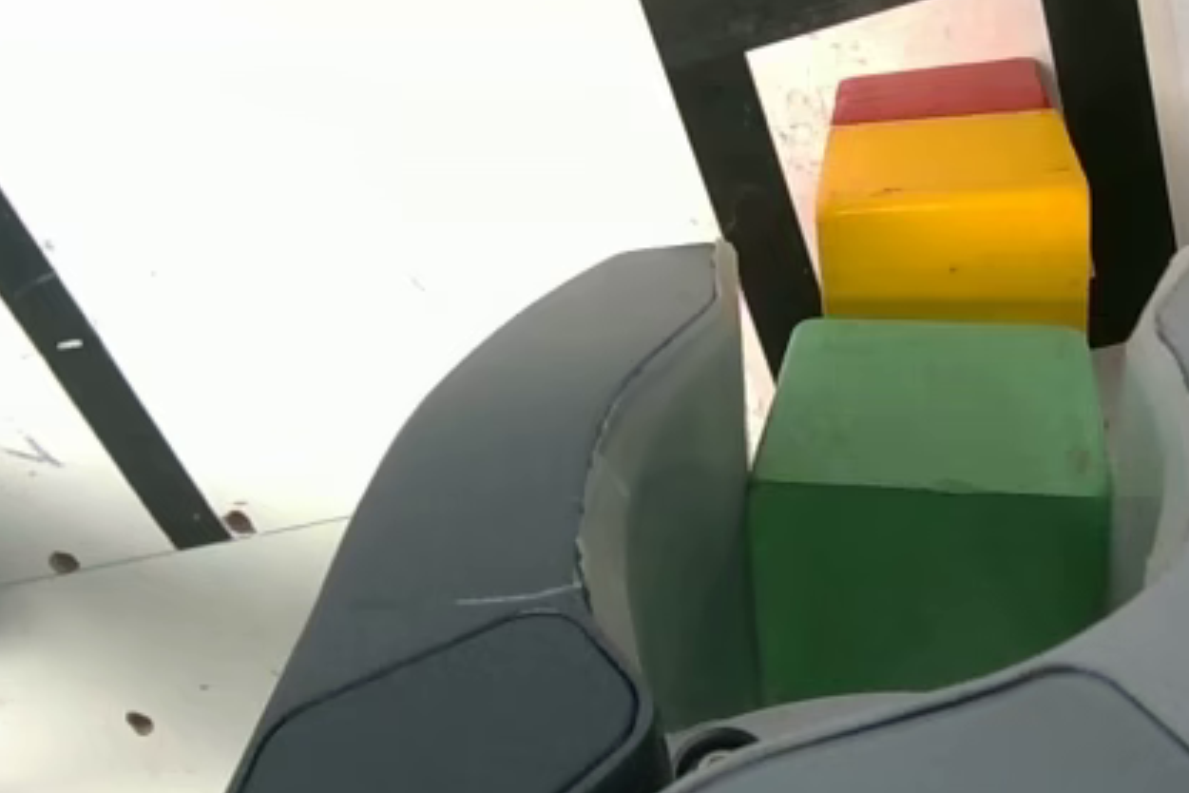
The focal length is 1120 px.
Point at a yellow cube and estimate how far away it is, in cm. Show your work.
Pixel: (953, 218)
Edge pixels: (819, 221), (1087, 221)
Size in the image = 1087 − 819 = 268 px
True size ≈ 3.9 cm
Depth = focal length × true size ÷ size in the image = 1120 × 3.9 ÷ 268 = 16.3 cm
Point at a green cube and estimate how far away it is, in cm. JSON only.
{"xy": [891, 537], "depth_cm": 12.1}
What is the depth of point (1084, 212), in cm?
16.2
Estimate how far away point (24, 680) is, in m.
0.36
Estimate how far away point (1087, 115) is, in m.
0.23
